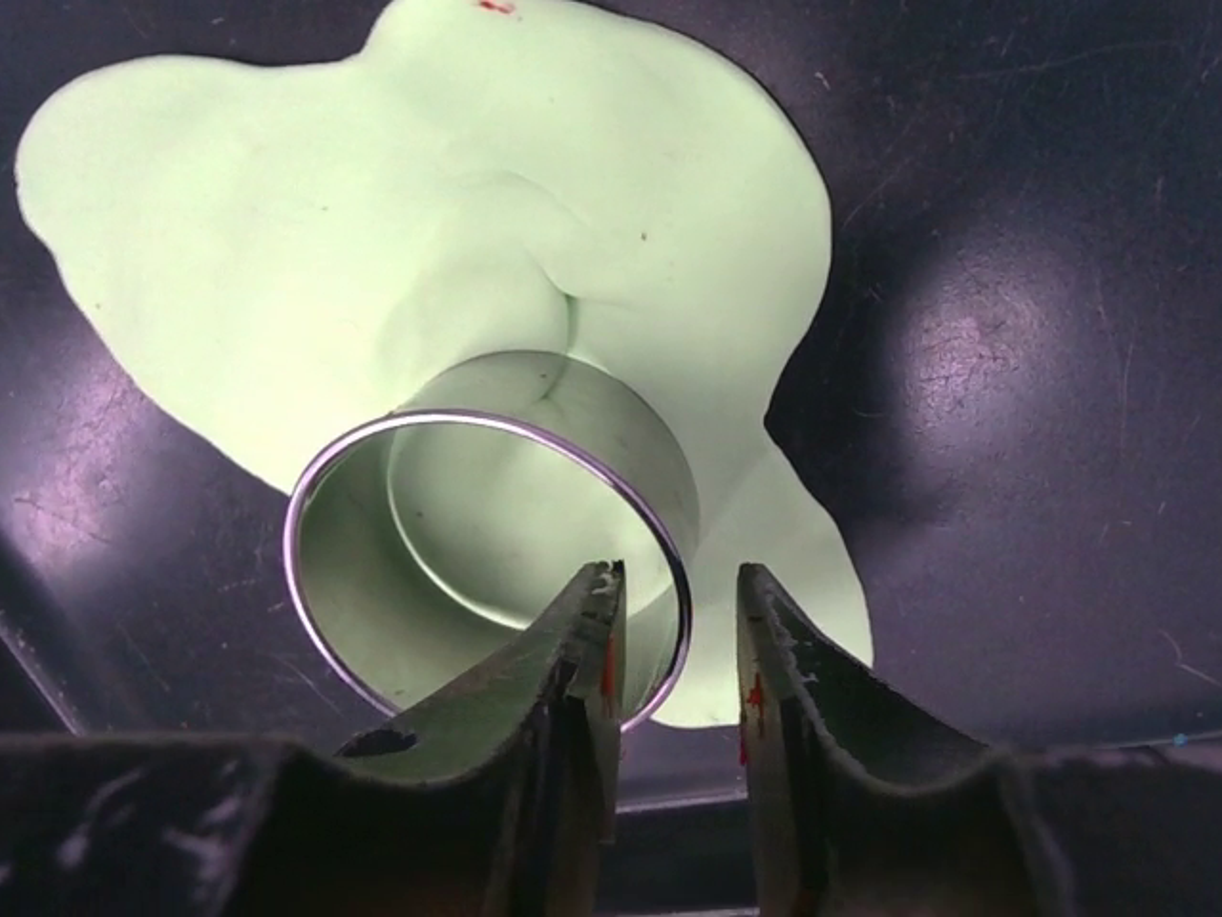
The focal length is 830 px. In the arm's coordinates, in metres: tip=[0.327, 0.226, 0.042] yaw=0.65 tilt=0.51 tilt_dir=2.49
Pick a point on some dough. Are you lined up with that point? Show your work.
Dough: pixel (527, 182)
Going straight down, the gripper lands at: (677, 577)
Error right in the picture ≈ -0.030 m
Error up in the picture ≈ 0.067 m
Picture right, in the arm's axes = (cos(yaw), sin(yaw)) = (cos(0.65), sin(0.65)) = (0.796, 0.605)
Picture up, in the arm's axes = (-sin(yaw), cos(yaw)) = (-0.605, 0.796)
Move = error right * picture right + error up * picture up = -0.030 * (0.796, 0.605) + 0.067 * (-0.605, 0.796) = (-0.064, 0.035) m
Goal = tip + move = (0.327, 0.226) + (-0.064, 0.035) = (0.263, 0.261) m
Length of the move = sqrt((-0.064)^2 + 0.035^2) = 0.073 m
Lined up (within 0.02 m)? 0.073 >= 0.02, so no
